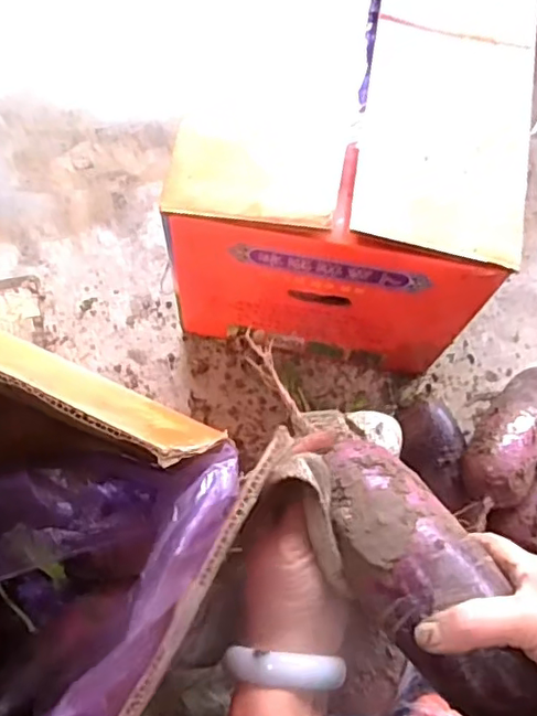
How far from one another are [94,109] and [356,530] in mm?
697

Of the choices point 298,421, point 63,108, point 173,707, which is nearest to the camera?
point 298,421

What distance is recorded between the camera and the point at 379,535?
1.187 feet

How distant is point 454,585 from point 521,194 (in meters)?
0.347

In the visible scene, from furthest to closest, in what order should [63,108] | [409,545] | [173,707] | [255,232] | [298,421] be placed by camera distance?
[63,108], [173,707], [255,232], [298,421], [409,545]

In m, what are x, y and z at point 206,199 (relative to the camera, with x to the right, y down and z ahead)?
(-0.050, -0.125, 0.533)

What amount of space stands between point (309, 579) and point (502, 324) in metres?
0.497

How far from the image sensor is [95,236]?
2.617 feet

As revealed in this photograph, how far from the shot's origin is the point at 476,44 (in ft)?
2.026

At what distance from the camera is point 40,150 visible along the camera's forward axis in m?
0.833

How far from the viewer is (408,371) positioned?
74.0 centimetres

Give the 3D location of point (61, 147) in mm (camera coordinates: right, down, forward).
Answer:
(-263, -264, 836)

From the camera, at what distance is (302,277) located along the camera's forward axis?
58.5cm

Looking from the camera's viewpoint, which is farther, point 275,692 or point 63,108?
point 63,108

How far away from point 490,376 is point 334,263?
0.290 metres

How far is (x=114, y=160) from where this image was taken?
0.836m

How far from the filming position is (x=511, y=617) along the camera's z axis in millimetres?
311

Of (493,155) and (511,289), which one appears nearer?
(493,155)

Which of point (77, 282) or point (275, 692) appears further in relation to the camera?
point (77, 282)

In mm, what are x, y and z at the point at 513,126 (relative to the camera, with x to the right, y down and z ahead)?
(204, -192, 584)

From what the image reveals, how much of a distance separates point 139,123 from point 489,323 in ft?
1.634

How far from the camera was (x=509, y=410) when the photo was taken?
24.83 inches

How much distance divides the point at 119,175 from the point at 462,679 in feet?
2.277
